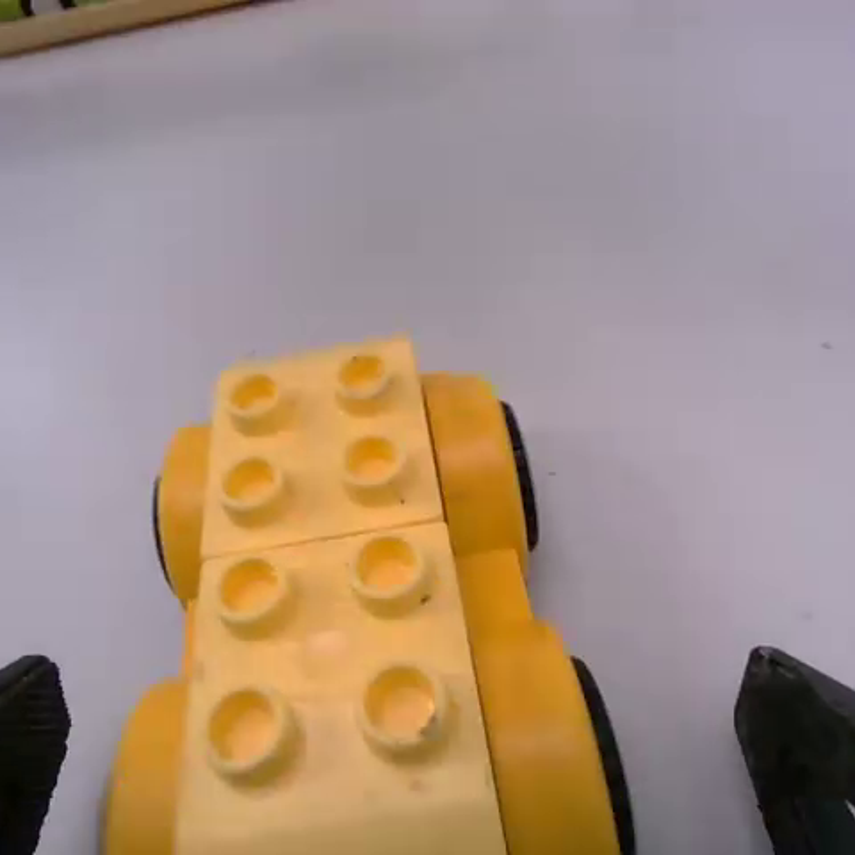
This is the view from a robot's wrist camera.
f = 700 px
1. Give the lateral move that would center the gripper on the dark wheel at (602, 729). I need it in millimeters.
24 mm to the right, more or less.
